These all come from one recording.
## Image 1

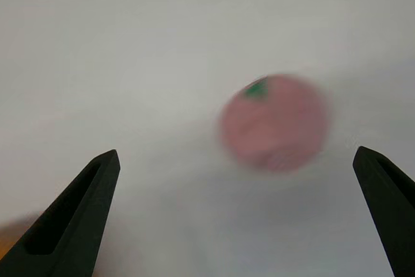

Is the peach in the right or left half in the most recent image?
right

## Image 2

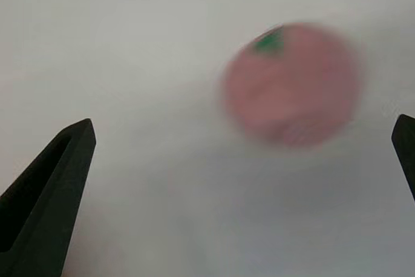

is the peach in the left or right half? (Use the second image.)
right

